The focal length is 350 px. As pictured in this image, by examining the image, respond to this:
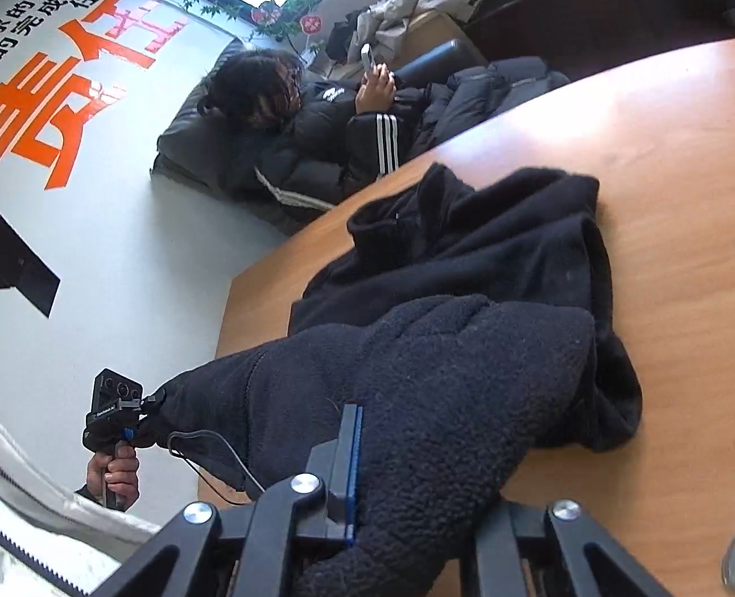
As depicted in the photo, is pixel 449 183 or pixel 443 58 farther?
pixel 443 58

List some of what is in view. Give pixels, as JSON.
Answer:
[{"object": "black fleece garment", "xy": [476, 290]}]

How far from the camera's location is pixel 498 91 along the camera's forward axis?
0.67 metres

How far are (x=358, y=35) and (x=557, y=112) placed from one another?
1.04 m

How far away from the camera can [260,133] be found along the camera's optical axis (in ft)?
2.57

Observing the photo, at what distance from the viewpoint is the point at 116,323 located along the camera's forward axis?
0.77 metres

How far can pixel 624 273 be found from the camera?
0.26 meters

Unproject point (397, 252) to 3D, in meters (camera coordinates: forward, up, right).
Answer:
(0.476, 0.064, 0.041)

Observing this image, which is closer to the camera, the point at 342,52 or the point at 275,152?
the point at 275,152

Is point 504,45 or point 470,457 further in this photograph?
point 504,45

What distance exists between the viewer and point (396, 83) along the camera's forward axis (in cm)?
81.1

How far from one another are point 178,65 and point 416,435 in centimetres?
156.9

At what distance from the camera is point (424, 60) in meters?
0.89

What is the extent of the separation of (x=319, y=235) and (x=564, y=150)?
19.52 inches

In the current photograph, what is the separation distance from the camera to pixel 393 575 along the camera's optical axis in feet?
0.19

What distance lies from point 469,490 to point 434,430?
0.063 ft

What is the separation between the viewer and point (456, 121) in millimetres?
658

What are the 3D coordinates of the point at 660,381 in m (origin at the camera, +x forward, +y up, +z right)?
(0.205, -0.063, 0.240)
